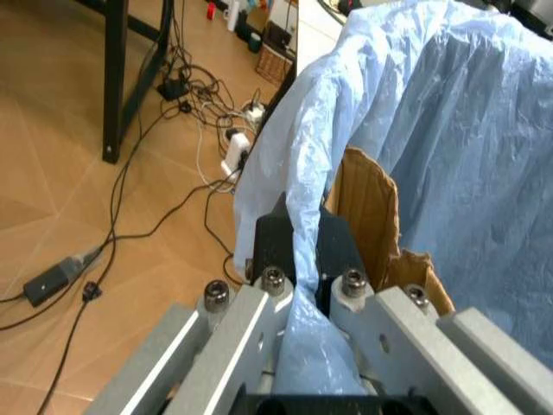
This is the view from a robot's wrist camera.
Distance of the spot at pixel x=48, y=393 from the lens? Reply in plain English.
The spot at pixel x=48, y=393 appears at a camera distance of 73.8 cm.

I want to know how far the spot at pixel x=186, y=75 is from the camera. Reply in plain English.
The distance between the lens and the spot at pixel x=186, y=75 is 172.3 cm.

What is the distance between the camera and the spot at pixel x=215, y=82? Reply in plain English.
Relative to the camera, the spot at pixel x=215, y=82 sits at a depth of 183.6 cm.

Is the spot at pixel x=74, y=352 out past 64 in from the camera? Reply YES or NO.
NO

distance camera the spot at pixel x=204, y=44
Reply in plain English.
The camera is separated from the spot at pixel x=204, y=44 by 204.1 cm.

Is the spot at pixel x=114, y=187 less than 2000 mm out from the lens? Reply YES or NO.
YES

